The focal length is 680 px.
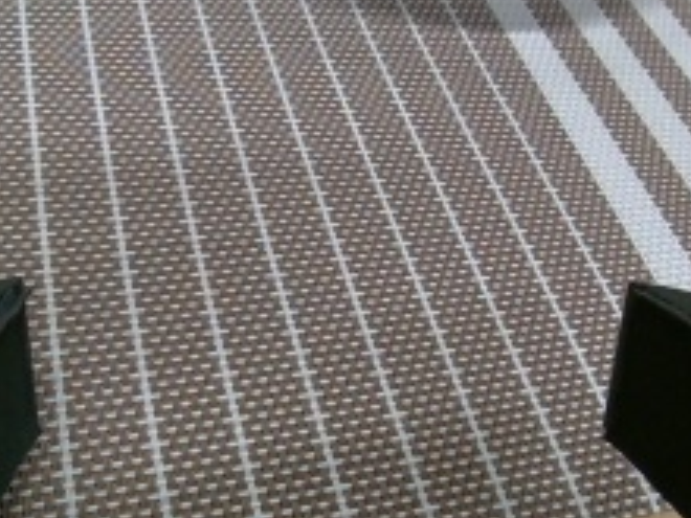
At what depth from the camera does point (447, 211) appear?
0.138 meters

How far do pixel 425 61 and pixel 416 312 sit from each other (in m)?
0.068

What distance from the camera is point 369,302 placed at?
0.400ft

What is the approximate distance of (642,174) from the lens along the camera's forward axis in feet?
0.525

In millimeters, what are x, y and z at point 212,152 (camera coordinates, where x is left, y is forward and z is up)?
(26, 131, 21)

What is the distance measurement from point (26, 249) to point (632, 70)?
0.151 meters

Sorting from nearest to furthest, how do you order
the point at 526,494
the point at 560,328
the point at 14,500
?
the point at 14,500 < the point at 526,494 < the point at 560,328

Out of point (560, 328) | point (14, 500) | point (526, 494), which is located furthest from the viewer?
point (560, 328)

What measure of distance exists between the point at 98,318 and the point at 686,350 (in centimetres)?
8.2

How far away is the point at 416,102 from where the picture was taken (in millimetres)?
154

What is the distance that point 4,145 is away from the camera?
119 mm

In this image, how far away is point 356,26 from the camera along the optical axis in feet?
0.534

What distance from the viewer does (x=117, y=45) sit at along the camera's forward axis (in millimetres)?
140

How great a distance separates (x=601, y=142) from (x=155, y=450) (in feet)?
0.394

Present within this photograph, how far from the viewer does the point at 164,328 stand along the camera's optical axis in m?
0.108

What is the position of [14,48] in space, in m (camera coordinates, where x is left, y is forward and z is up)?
(0.067, 0.132, 0.043)

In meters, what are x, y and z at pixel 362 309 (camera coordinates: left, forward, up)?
(-0.003, 0.121, -0.009)

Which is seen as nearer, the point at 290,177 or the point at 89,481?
the point at 89,481

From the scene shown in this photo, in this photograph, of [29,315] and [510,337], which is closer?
[29,315]

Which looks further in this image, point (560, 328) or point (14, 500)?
point (560, 328)

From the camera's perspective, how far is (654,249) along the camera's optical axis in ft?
0.485

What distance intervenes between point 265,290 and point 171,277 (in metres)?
0.016
